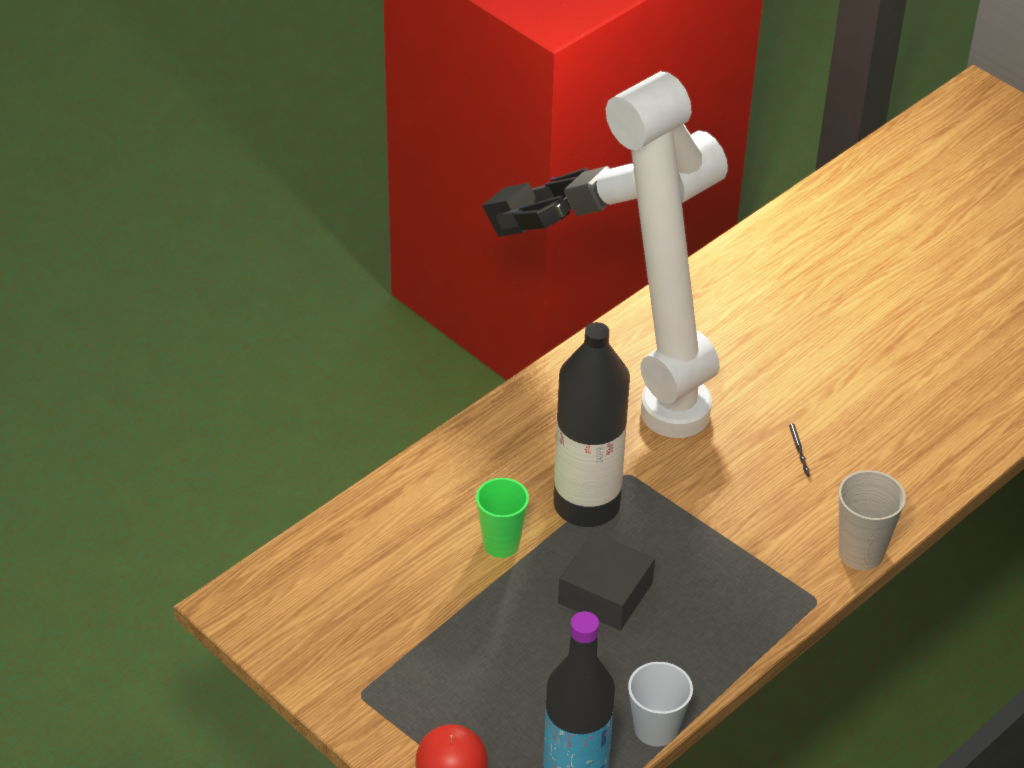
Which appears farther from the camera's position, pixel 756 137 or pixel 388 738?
pixel 756 137

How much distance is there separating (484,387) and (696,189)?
4.289 feet

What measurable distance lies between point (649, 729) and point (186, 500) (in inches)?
59.17

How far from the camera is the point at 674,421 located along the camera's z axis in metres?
3.064

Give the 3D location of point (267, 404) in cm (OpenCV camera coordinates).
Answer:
(-44.4, 3.7, 416.9)

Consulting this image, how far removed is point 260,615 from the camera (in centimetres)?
286.2

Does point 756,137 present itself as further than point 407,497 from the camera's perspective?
Yes

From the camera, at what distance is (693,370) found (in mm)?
3022

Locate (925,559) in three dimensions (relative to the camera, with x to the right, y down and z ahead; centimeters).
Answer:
(70.9, 30.1, 393.7)

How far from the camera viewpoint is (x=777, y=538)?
9.733 ft

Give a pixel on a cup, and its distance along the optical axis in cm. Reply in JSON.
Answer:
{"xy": [659, 701], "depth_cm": 275.6}

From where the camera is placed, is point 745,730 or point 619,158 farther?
point 619,158

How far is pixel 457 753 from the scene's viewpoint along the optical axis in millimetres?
2629

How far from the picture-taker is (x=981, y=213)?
11.233 ft

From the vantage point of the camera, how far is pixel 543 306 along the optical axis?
13.123 ft

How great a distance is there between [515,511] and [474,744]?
1.267 feet

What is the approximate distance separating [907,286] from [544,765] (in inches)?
40.40

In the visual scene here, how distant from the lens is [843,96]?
4302 mm
